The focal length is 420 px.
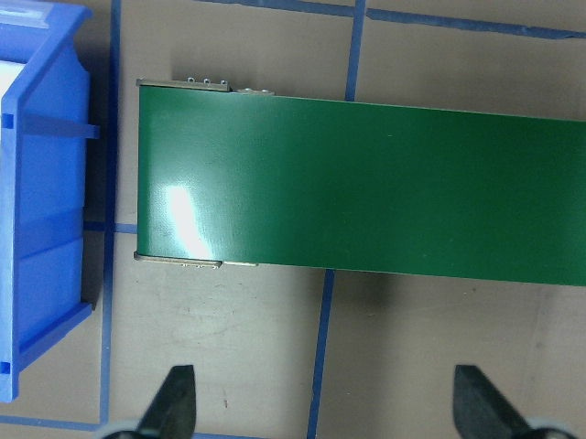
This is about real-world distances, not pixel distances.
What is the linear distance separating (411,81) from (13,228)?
37.6cm

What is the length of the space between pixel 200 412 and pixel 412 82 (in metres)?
0.430

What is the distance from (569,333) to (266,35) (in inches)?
18.25

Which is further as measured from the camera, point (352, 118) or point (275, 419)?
point (275, 419)

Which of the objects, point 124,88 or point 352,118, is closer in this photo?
point 352,118

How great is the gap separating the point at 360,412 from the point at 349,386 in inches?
1.37

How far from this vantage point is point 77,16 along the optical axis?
1.186ft

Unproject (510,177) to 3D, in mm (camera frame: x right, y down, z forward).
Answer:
(191, -39, 376)

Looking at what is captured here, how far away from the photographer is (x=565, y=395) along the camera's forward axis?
0.491m

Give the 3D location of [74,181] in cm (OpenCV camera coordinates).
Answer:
(-21.3, -3.8, 40.9)

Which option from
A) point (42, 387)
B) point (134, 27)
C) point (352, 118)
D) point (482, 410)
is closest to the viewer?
point (482, 410)

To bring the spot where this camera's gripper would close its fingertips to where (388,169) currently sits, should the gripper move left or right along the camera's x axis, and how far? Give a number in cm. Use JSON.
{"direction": "right", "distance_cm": 7.0}

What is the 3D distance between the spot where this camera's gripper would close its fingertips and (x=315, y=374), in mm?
340

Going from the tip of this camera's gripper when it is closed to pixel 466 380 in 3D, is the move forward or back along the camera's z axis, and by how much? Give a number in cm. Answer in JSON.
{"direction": "back", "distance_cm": 2.5}

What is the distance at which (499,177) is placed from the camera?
376 mm

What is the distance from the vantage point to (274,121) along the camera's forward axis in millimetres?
366

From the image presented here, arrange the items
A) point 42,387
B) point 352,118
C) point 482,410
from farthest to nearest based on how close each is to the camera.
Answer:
point 42,387, point 352,118, point 482,410

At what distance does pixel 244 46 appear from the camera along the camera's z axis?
0.422 metres

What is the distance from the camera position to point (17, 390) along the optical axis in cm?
33.5

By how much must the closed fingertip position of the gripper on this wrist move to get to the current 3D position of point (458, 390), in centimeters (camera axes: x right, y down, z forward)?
(4.2, -0.1, -1.9)

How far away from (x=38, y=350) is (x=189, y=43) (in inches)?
12.41

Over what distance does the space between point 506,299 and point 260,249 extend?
286 millimetres

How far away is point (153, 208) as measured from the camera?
376mm

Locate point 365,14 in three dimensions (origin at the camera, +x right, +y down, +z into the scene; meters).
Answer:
(0.069, -0.205, 0.419)

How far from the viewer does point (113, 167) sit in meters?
0.439

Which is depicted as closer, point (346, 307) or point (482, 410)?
point (482, 410)

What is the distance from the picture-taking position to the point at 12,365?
12.85 inches
